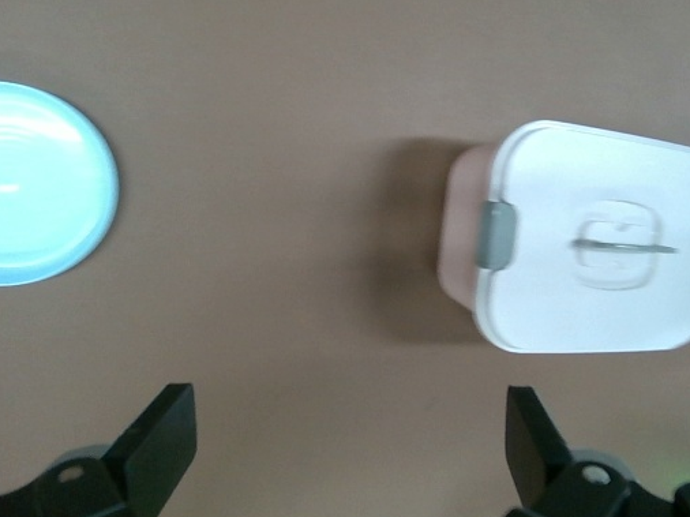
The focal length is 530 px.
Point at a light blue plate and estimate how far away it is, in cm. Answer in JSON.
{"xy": [29, 168], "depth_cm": 49.4}
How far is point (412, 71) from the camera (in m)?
0.63
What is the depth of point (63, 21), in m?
0.49
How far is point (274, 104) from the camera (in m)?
0.57
